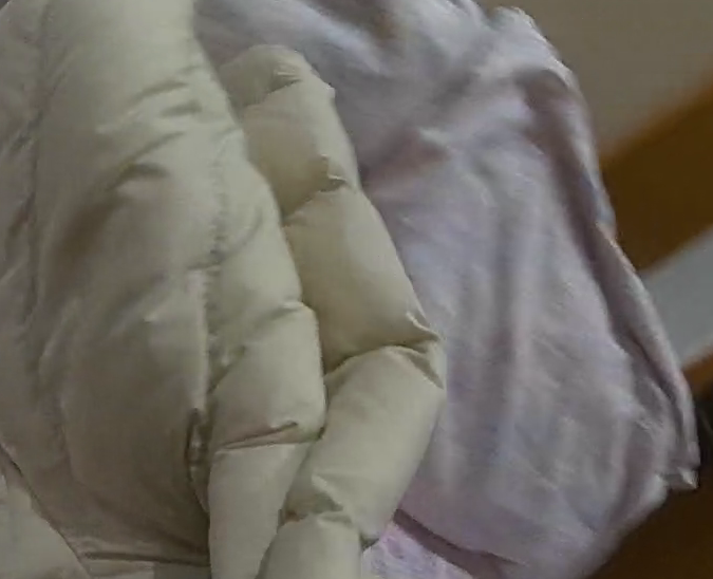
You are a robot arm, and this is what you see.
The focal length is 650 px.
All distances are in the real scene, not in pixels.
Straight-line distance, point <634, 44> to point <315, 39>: 31 cm.
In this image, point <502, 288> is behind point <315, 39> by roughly 13 cm.
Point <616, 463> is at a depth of 69 cm.
